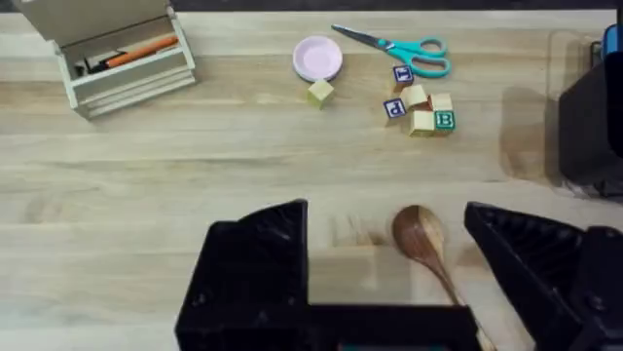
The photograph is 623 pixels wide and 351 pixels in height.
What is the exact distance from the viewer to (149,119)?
21.84 inches

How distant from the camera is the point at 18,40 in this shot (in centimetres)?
59.0

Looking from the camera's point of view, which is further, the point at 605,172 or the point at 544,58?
the point at 544,58

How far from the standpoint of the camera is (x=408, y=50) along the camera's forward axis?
58.8cm

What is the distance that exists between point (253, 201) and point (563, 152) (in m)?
0.450

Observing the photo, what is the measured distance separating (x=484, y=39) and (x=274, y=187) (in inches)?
17.44

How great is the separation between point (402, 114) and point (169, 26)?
0.401 metres

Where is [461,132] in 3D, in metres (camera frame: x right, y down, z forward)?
(0.242, -0.074, 0.560)

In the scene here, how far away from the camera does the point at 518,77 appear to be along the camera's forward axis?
1.938 feet

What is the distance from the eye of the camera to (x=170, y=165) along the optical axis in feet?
1.753

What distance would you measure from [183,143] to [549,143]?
572 millimetres

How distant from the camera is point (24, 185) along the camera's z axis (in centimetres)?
52.1

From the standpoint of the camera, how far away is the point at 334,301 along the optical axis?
48.7 cm

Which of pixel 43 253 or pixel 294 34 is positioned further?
pixel 294 34

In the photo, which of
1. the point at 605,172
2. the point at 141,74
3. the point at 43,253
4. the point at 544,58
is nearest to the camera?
the point at 605,172

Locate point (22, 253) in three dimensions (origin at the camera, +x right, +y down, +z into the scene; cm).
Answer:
(-39.8, 10.3, 49.4)

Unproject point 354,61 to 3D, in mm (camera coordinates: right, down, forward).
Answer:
(77, -195, 592)

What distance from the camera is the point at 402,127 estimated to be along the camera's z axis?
560mm

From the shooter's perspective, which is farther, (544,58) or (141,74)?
(544,58)

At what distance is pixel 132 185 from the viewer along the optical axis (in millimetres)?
524

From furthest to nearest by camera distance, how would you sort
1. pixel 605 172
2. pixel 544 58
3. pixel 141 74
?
pixel 544 58 → pixel 141 74 → pixel 605 172

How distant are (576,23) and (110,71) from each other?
2.569ft

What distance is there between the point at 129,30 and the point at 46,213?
301 mm
